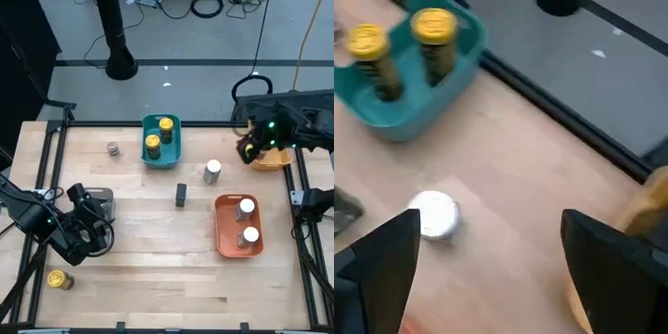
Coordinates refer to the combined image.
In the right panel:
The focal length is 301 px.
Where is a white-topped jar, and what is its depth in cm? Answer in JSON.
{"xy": [434, 215], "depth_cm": 28.7}
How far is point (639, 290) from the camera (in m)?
0.07
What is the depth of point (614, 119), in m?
1.35
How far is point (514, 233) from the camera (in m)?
0.38
